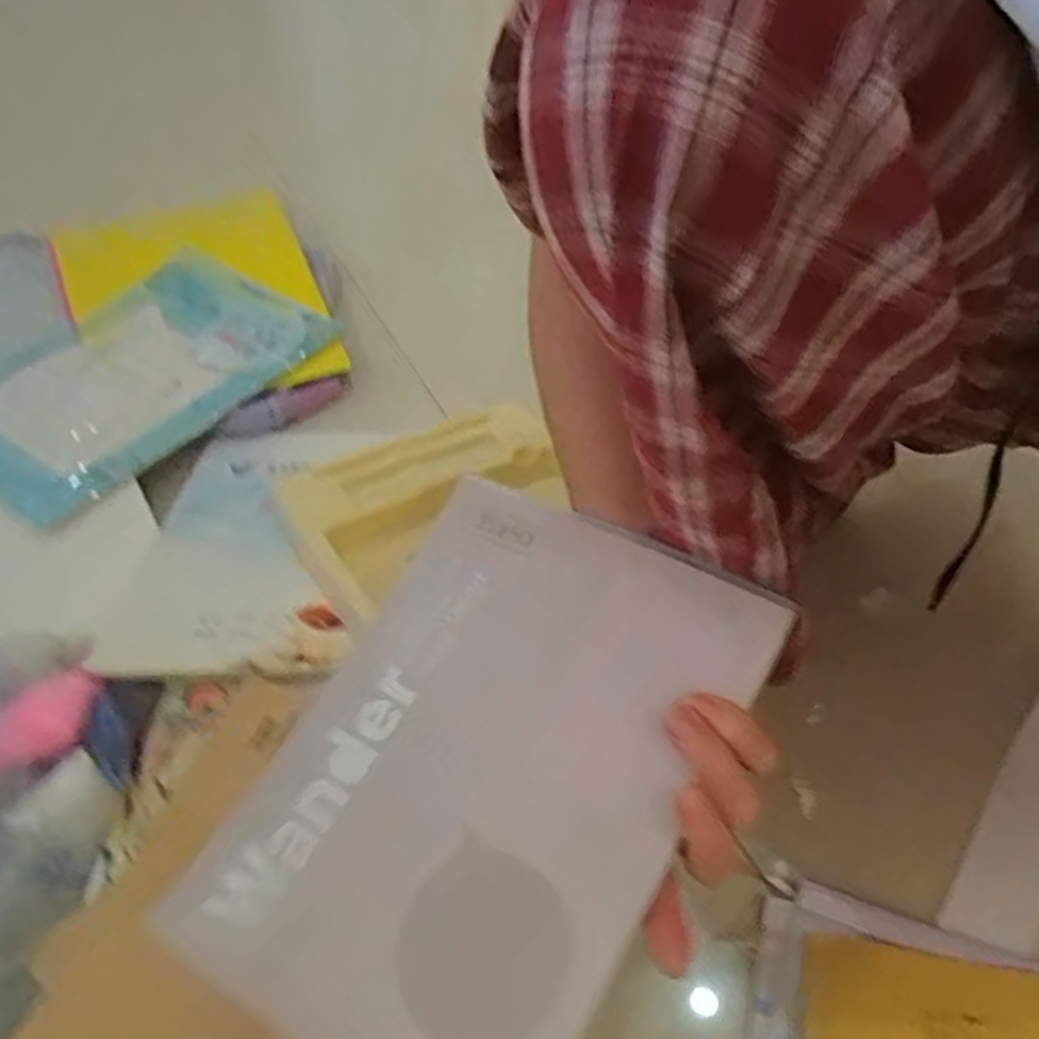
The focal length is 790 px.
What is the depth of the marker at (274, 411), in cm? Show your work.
Edge pixels: (217, 436), (348, 375)
Real span across the line of sight ~ 11.8 cm
Span in the image = sqrt((348 - 217)**2 + (436 - 375)**2) = 145 px
Depth = focal length * real span / span in the image = 790 * 11.8 / 145 = 64.3 cm
